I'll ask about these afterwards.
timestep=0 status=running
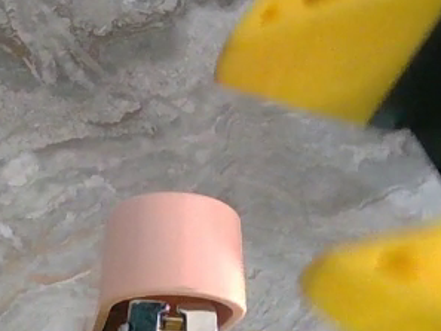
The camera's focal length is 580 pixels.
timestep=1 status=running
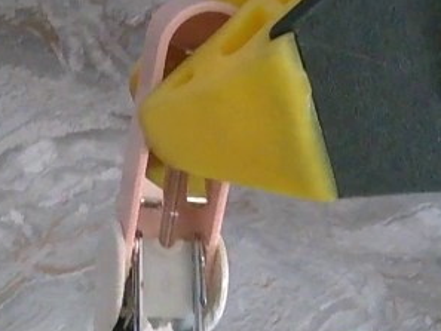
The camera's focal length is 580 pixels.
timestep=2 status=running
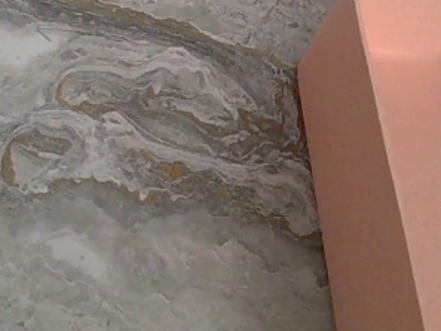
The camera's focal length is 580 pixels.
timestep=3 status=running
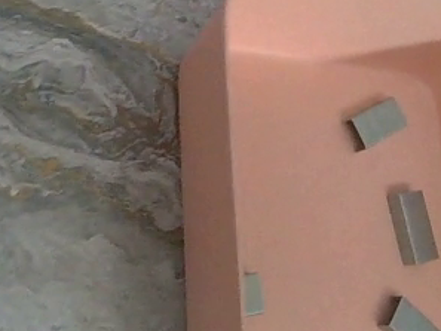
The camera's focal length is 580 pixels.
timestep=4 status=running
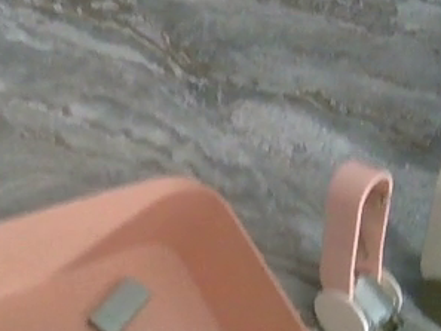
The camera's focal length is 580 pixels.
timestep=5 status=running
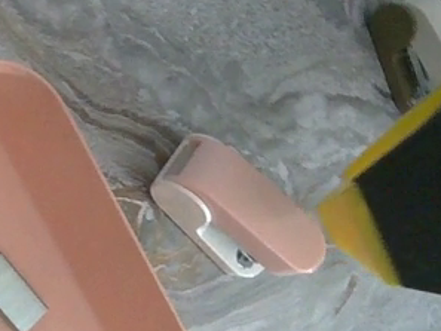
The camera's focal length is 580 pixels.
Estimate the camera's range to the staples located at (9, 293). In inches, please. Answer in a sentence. From where the picture was taken, the staples located at (9, 293) are about 7 inches away.
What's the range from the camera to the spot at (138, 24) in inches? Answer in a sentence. By my estimate, the spot at (138, 24) is 9 inches from the camera.
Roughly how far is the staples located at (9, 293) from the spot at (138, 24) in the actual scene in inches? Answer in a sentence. Between the staples located at (9, 293) and the spot at (138, 24), the distance is 5 inches.
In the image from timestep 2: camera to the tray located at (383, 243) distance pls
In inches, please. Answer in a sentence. The tray located at (383, 243) appears at a camera distance of 5 inches.
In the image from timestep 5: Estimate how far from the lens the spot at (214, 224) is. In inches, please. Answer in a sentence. The image puts the spot at (214, 224) at a depth of 9 inches.
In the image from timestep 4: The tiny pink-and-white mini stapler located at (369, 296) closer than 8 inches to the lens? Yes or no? no
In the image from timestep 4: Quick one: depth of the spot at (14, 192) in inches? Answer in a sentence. The spot at (14, 192) lies at roughly 10 inches from the camera.
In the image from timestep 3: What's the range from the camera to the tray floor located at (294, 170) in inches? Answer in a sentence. Along the camera's viewing axis, the tray floor located at (294, 170) is 8 inches out.
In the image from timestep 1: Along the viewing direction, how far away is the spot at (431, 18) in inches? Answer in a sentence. The distance from the camera to the spot at (431, 18) is 4 inches.
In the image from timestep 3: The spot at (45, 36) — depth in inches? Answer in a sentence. From where the picture was taken, the spot at (45, 36) is about 7 inches away.
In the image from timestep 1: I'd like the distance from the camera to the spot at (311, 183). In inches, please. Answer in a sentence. The spot at (311, 183) is at a depth of 4 inches.
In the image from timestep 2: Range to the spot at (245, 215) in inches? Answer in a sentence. Measured from the camera, the spot at (245, 215) is 7 inches away.
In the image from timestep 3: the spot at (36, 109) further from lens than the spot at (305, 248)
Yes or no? no
